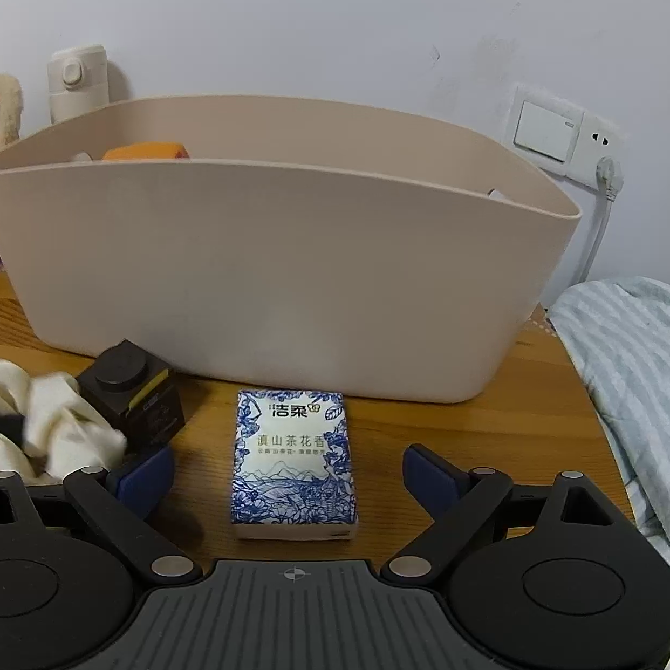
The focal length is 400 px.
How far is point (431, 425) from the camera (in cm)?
19.6
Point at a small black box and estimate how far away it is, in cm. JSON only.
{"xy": [135, 398], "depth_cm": 14.5}
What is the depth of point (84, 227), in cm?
13.7
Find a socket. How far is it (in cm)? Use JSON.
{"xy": [595, 150], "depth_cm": 31.4}
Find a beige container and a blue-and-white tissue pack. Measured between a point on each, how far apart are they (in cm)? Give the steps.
Beige container: at (275, 280), depth ≈ 14.7 cm
Blue-and-white tissue pack: at (294, 463), depth ≈ 15.0 cm
Offset in the image plane ≈ 6.9 cm
Depth offset = 15.0 − 14.7 = 0.3 cm
Distance = √(offset in the image plane² + depth offset²) = √(6.9² + 0.3²) = 6.9 cm
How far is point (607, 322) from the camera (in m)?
0.28
